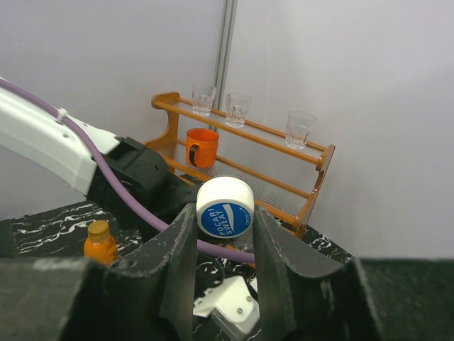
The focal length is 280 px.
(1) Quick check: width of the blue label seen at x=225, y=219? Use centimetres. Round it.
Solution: roughly 2 centimetres
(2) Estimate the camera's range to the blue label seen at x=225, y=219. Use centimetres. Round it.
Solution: roughly 13 centimetres
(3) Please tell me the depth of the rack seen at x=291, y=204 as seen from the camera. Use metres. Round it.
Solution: roughly 0.68 metres
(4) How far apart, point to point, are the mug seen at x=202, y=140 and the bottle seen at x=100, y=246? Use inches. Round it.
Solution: roughly 15 inches
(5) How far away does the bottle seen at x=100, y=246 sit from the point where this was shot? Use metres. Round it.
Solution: roughly 0.56 metres
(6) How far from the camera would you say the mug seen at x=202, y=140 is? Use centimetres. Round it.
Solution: roughly 78 centimetres
